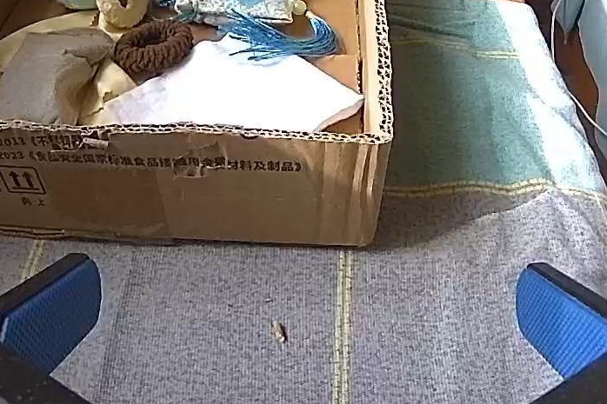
Sorting the grey pouch and the blue tassel sachet @ (x=250, y=5) by pixel x in ascending order, which comes first, the blue tassel sachet @ (x=250, y=5) or the grey pouch? -> the grey pouch
If the image is cropped to the columns between its right edge and the grey pouch's center, is the blue tassel sachet @ (x=250, y=5)'s center inside the crop? -> yes
Poking the brown scrunchie so it moves toward the image's vertical centre line: right or left side? -> left
